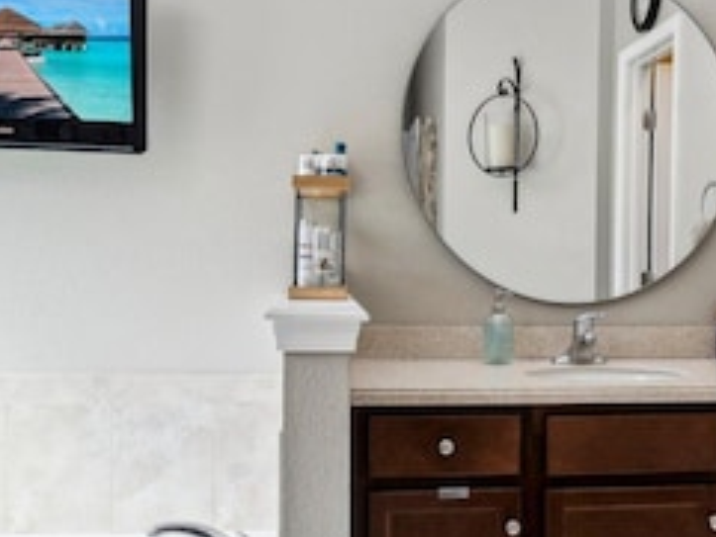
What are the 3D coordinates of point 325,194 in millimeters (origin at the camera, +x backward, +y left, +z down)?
(-2362, 80, -194)

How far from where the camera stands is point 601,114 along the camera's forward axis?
250cm

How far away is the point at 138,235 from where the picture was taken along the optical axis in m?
2.41

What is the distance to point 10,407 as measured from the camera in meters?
2.35

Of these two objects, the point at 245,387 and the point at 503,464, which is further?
the point at 245,387

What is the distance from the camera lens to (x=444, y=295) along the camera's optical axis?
8.17 ft

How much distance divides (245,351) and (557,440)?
0.92m

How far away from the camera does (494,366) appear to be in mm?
2332

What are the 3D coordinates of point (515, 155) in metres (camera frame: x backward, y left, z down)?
(-2.49, -0.45, -0.32)

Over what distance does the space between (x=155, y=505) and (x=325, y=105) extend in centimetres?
118

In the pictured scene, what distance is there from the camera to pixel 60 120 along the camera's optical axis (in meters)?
2.25

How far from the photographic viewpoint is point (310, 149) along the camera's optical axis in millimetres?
2458

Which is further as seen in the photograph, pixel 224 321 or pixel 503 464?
pixel 224 321

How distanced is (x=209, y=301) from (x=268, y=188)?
0.35 m

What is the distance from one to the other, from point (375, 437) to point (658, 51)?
4.76 feet

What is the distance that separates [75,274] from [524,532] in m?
1.35

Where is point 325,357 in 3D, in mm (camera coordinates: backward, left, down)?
(-1642, 57, 169)

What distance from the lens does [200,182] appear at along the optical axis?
243 cm

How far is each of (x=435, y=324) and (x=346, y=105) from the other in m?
0.66

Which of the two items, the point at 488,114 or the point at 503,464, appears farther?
the point at 488,114

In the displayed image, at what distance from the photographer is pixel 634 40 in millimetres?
2531
